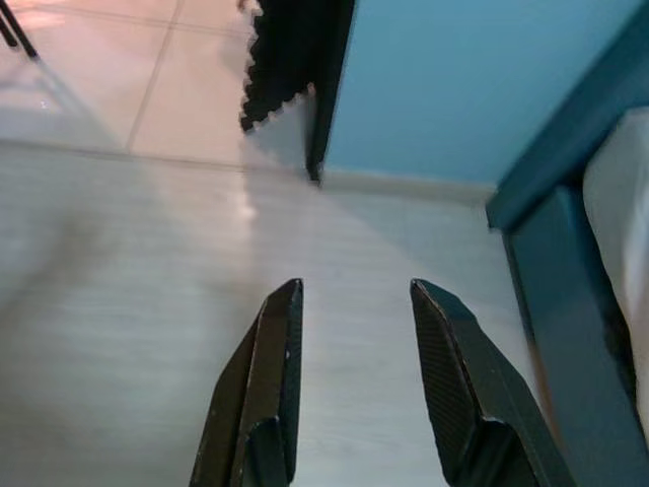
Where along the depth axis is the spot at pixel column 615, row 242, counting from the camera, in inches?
25.0 inches
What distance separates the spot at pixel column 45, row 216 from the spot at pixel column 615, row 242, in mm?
1062 millimetres
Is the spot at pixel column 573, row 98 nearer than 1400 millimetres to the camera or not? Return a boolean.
True
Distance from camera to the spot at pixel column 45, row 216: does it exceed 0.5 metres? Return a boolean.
True
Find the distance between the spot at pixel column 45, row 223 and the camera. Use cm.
86.5 centimetres
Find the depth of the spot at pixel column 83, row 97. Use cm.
103.9 centimetres
